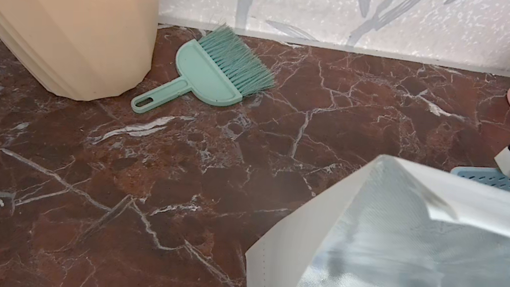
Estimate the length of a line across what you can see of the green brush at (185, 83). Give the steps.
Physical size ~ 18.9 cm
Endpoints: (132, 108), (253, 53)
Apparent size = sqrt((253 - 132)**2 + (108 - 53)**2) = 133 px
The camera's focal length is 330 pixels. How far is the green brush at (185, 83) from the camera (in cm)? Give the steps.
Distance from the camera = focal length * physical size / apparent size = 330 * 18.9 / 133 = 46.9 cm
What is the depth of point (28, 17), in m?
0.295
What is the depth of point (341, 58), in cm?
57.2
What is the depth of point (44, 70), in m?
0.366
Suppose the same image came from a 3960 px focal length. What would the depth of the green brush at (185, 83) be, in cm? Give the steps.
Distance from the camera = focal length * physical size / apparent size = 3960 * 18.9 / 133 = 562.7 cm
